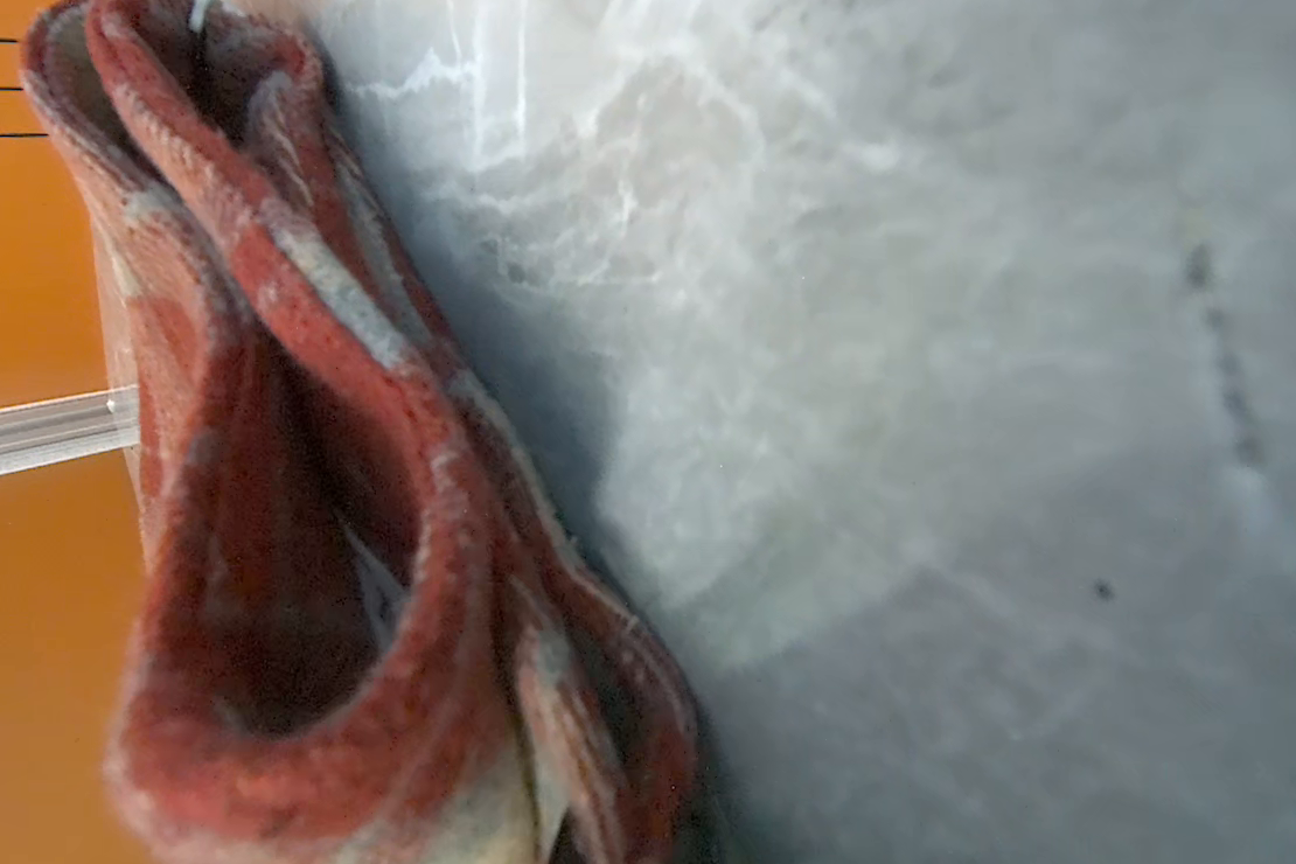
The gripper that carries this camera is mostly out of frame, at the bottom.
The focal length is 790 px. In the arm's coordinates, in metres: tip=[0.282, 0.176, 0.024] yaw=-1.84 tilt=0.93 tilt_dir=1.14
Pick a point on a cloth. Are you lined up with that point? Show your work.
Cloth: pixel (395, 695)
Where the gripper would land if lowered vertically: (694, 798)
Offset right in the image ~ -0.007 m
Offset up in the image ~ 0.027 m
Image right, in the arm's axes = (cos(yaw), sin(yaw)) = (cos(-1.84), sin(-1.84)) = (-0.266, -0.964)
Image up, in the arm's axes = (-sin(yaw), cos(yaw)) = (0.964, -0.266)
Move = offset right * image right + offset up * image up = -0.007 * (-0.266, -0.964) + 0.027 * (0.964, -0.266) = (0.028, 0.000) m
Goal = tip + move = (0.282, 0.176) + (0.028, 0.000) = (0.310, 0.176) m
Length of the move = sqrt(0.028**2 + 0.000**2) = 0.028 m
Lined up (within 0.02 m)? 0.028 >= 0.02, so no
